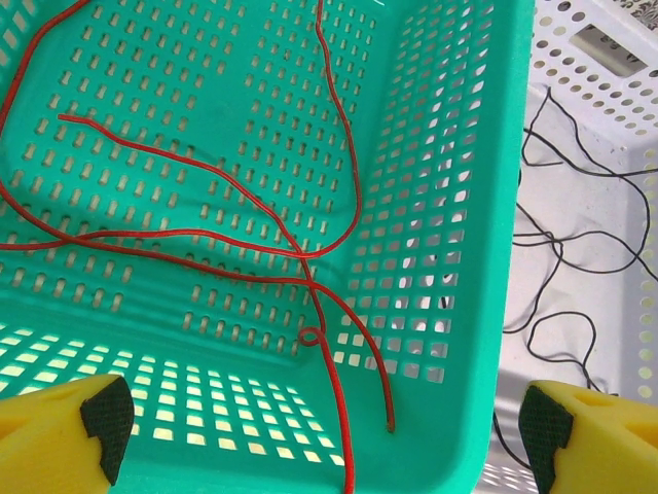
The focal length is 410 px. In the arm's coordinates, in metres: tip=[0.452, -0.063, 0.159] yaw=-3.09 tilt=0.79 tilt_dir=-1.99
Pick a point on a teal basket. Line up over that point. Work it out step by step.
Teal basket: at (216, 81)
Going straight down, the gripper lands at: (221, 368)
Offset right in the image ≈ -0.011 m
Offset up in the image ≈ 0.169 m
Image right, in the arm's axes = (cos(yaw), sin(yaw)) = (cos(-3.09), sin(-3.09)) = (-0.999, -0.052)
Image up, in the arm's axes = (-sin(yaw), cos(yaw)) = (0.052, -0.999)
Move = offset right × image right + offset up × image up = -0.011 × (-0.999, -0.052) + 0.169 × (0.052, -0.999) = (0.020, -0.168) m
New position = tip + move = (0.452, -0.063) + (0.020, -0.168) = (0.472, -0.231) m
Distance to move = √(0.020² + (-0.168)²) = 0.169 m
Lined up already (within 0.02 m)? 0.169 ≥ 0.02, so no
